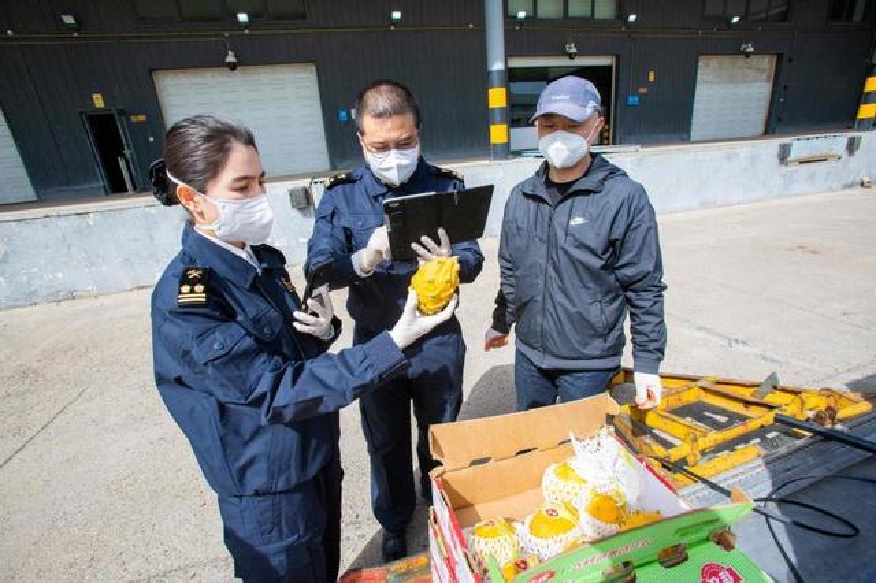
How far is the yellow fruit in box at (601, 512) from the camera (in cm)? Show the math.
Endpoints: (594, 489), (594, 540)
True span ≈ 12.0 cm
Apparent span = 540 - 489 = 51 px
Focal length ≈ 430 px
Distance from the camera = focal length × true span / apparent span = 430 × 12.0 / 51 = 101.2 cm
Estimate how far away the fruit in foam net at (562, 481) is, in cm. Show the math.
Endpoints: (542, 481), (587, 481)
True span ≈ 11.5 cm
Apparent span = 587 - 542 = 45 px
Distance from the camera = focal length × true span / apparent span = 430 × 11.5 / 45 = 109.9 cm
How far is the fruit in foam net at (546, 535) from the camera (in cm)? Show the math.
Endpoints: (521, 545), (577, 518)
True span ≈ 14.8 cm
Apparent span = √((577 - 521)² + (545 - 518)²) = 62 px
Distance from the camera = focal length × true span / apparent span = 430 × 14.8 / 62 = 102.6 cm
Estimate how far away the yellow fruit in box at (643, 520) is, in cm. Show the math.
Endpoints: (620, 527), (661, 515)
True span ≈ 10.0 cm
Apparent span = √((661 - 620)² + (527 - 515)²) = 43 px
Distance from the camera = focal length × true span / apparent span = 430 × 10.0 / 43 = 100.0 cm
